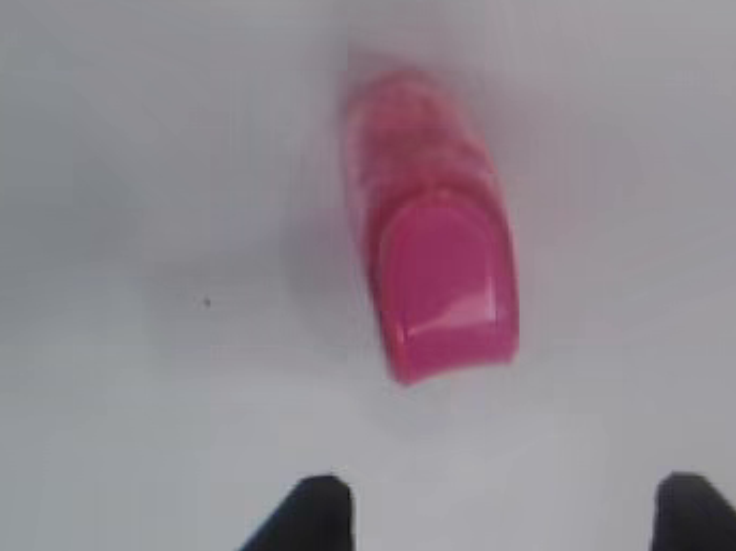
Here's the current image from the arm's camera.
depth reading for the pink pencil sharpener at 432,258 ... 129 millimetres
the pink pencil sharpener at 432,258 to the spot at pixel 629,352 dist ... 67 millimetres
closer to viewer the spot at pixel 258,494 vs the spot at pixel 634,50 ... the spot at pixel 634,50
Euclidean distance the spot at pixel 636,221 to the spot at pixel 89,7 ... 88 millimetres
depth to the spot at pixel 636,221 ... 169 millimetres
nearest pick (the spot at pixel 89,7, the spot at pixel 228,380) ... the spot at pixel 89,7
